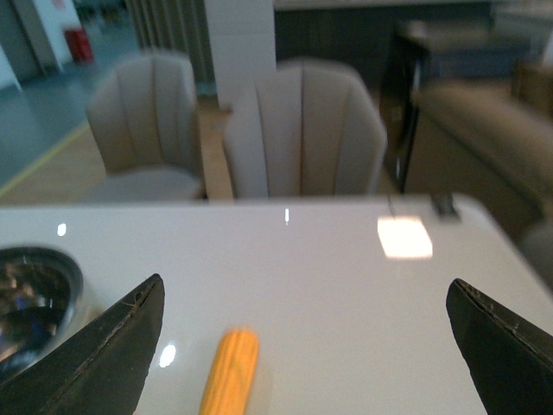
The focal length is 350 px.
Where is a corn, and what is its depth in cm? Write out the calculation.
Location: (233, 367)
Edges: (211, 368), (252, 379)
Apparent size = √((252 − 211)² + (379 − 368)²) = 42 px
Real size ≈ 4.6 cm
Distance = focal length × real size ÷ apparent size = 350 × 4.6 ÷ 42 = 38.3 cm
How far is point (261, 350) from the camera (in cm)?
41.6
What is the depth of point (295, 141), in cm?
97.1
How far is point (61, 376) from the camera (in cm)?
6.3
